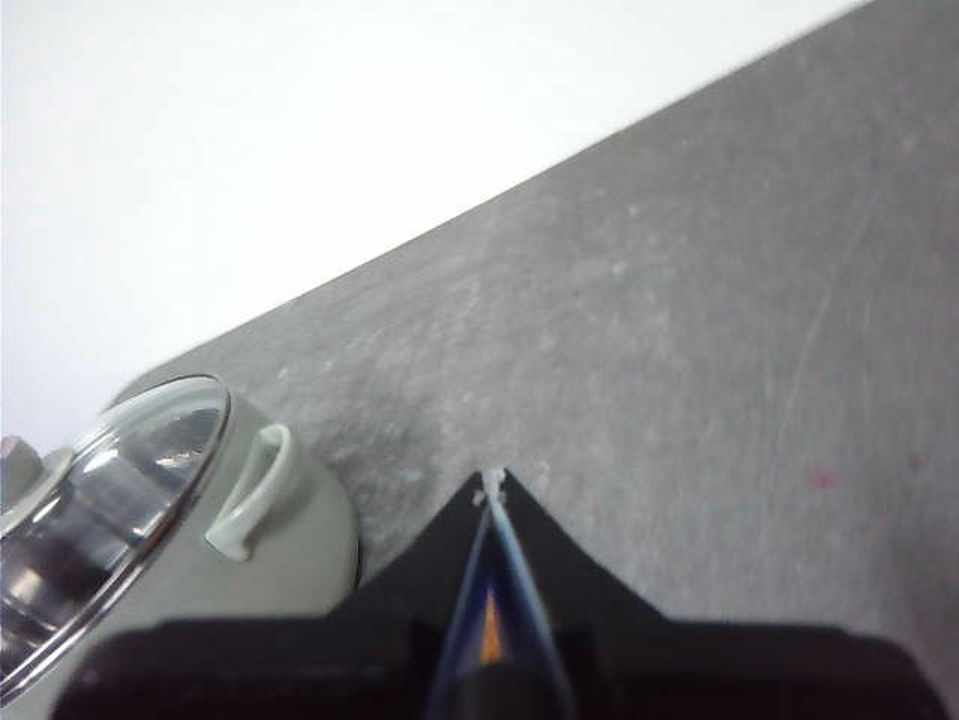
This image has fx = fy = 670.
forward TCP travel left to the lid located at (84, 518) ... 10.9in
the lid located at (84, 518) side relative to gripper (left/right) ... Left
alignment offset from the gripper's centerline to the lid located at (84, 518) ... 10.9in to the left / 7.8in down
